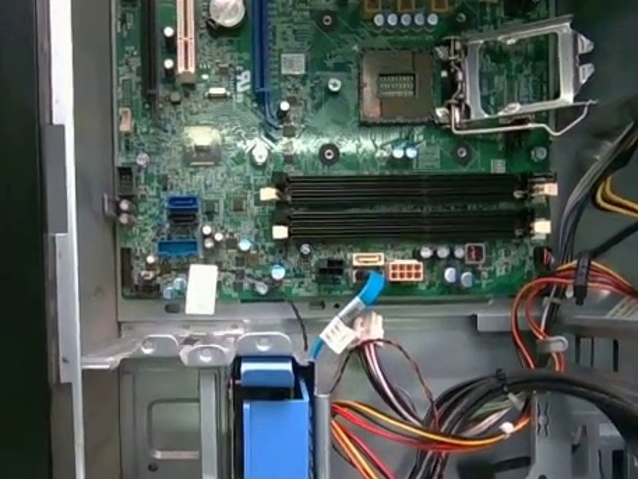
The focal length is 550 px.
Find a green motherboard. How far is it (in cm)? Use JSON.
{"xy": [291, 161], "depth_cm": 30.8}
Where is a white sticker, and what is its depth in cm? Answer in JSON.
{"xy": [201, 275], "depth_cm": 25.6}
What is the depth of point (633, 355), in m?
0.245
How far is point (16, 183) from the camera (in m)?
0.156
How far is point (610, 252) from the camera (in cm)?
32.0
